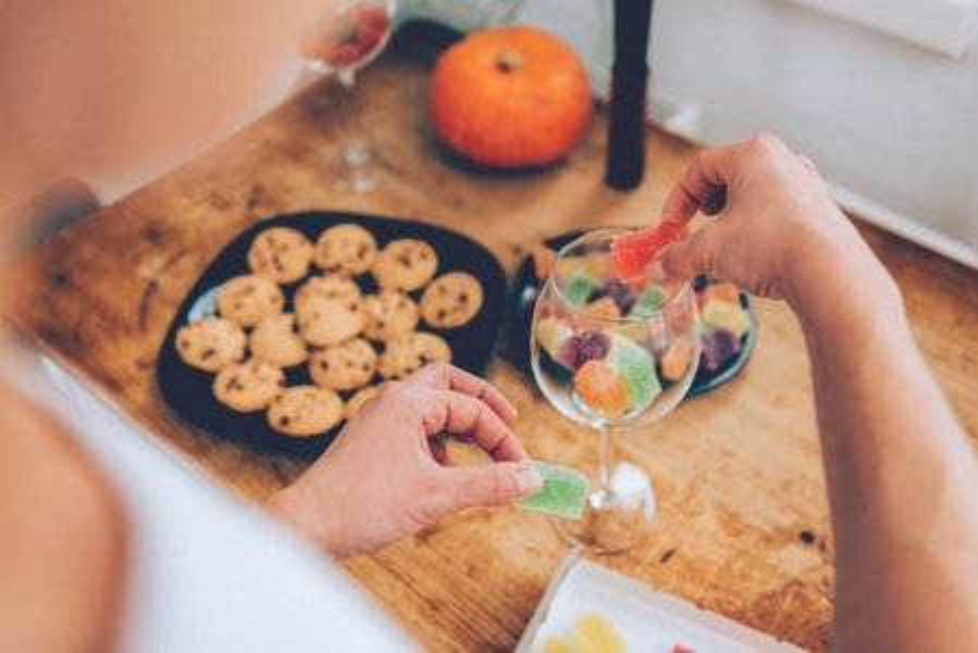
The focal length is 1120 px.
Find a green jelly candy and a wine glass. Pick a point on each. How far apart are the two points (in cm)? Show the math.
Green jelly candy: at (558, 490), depth ≈ 61.9 cm
Wine glass: at (610, 375), depth ≈ 62.3 cm
Gap across the image ≈ 7.0 cm
Depth gap = 62.3 − 61.9 = 0.4 cm
Distance = √(gap across the image² + depth gap²) = √(7.0² + 0.4²) = 7.0 cm
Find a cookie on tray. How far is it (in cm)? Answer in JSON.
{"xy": [306, 410], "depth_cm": 77.1}
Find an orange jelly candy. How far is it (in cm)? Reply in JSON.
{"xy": [602, 388], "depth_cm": 63.0}
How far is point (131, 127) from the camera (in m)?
0.38
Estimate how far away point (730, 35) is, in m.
1.08
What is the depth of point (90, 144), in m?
0.37
